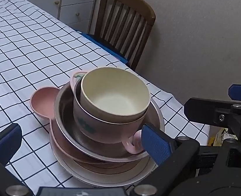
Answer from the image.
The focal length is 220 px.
Input: Would you say the flat plate near (99,174) or the spot at pixel (30,122) is farther from the camera? Reply in plain English.
Output: the spot at pixel (30,122)
Input: What's the camera depth reading for the spot at pixel (91,0)? [meters] Reply in plain English.
Output: I'd estimate 1.319 m.
Input: Please tell me the depth of the spot at pixel (144,66) as seen from the camera. [meters] Reply in plain English.
Output: About 1.343 m from the camera.
Input: What depth does the camera see the spot at pixel (156,49) at? [meters] Reply in plain English.
Output: 1.239 m, roughly.
Input: For this image, determine the depth of the spot at pixel (209,14). [meters] Reply in plain English.
Output: Depth: 0.972 m.
